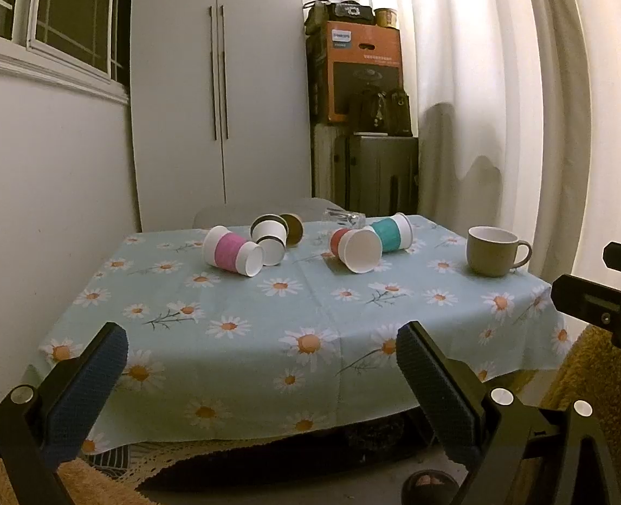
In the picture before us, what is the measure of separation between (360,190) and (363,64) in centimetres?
65.4

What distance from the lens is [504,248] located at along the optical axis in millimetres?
499

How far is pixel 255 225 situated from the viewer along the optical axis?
0.63 m

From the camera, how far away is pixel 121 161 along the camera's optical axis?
1.50 m

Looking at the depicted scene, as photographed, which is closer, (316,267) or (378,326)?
(378,326)

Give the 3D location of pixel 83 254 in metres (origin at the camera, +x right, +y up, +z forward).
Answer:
(-0.829, -0.019, 1.032)

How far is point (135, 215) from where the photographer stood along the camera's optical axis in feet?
5.71

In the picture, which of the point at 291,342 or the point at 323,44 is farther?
the point at 323,44

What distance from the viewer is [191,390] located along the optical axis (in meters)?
0.35

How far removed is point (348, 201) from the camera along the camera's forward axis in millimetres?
1573

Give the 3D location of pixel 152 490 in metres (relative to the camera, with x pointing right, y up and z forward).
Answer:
(-0.291, -0.488, 0.491)

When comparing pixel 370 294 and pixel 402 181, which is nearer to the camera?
pixel 370 294

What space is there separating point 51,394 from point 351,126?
5.250ft

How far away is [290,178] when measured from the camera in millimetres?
1874

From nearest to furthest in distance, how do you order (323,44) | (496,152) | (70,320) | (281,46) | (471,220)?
(70,320) < (496,152) < (471,220) < (323,44) < (281,46)

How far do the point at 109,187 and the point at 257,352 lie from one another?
1.35 metres

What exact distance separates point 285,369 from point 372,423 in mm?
355

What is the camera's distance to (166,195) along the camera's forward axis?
173.3cm

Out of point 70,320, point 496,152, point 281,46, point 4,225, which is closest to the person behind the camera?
point 70,320

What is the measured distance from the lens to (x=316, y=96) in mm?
1694

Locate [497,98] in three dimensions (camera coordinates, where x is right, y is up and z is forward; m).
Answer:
(0.714, 0.542, 1.007)

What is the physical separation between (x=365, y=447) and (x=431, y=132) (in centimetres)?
124.8

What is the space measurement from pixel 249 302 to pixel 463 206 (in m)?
1.08
